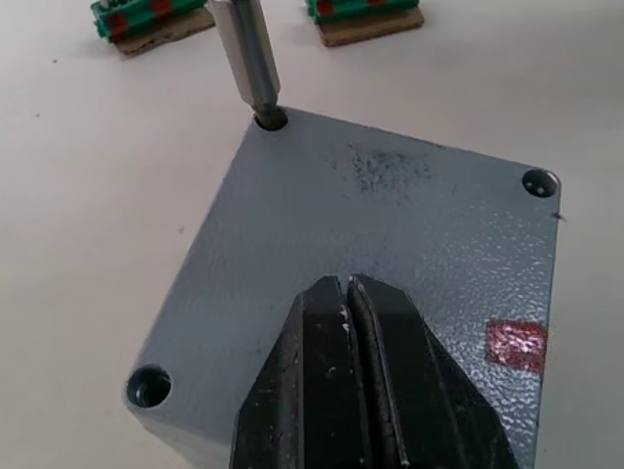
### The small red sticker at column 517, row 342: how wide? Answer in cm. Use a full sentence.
The true width of the small red sticker at column 517, row 342 is 1.1 cm.

